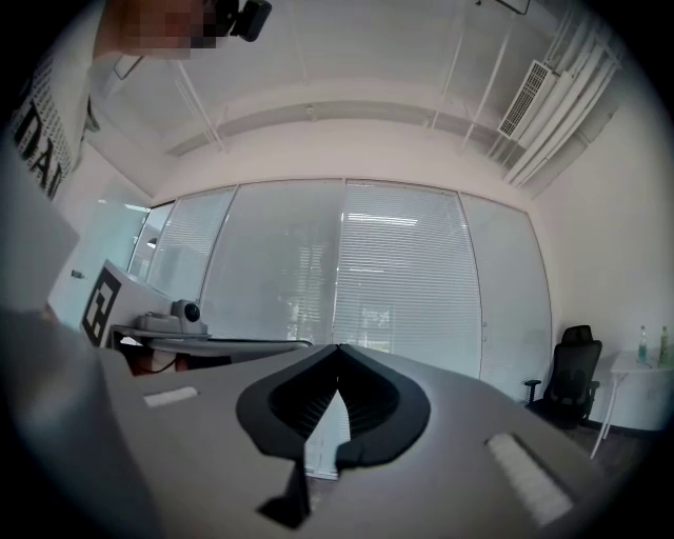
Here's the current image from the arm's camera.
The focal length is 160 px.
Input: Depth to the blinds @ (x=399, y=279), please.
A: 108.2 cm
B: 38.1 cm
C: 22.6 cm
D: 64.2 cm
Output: A: 108.2 cm
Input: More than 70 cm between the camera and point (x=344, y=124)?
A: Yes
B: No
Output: A: Yes
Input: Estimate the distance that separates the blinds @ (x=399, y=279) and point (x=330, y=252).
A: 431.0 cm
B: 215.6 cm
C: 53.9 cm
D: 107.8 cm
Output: C: 53.9 cm
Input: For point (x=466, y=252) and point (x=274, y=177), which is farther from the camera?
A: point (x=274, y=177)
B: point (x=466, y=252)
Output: A: point (x=274, y=177)
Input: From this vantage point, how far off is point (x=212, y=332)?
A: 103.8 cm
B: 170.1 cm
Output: A: 103.8 cm
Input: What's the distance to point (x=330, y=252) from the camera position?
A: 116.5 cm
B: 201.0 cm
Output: A: 116.5 cm
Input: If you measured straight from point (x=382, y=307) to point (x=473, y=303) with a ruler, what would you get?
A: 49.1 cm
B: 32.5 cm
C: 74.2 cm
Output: C: 74.2 cm
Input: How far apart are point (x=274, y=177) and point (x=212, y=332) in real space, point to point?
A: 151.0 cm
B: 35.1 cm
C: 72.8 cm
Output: A: 151.0 cm
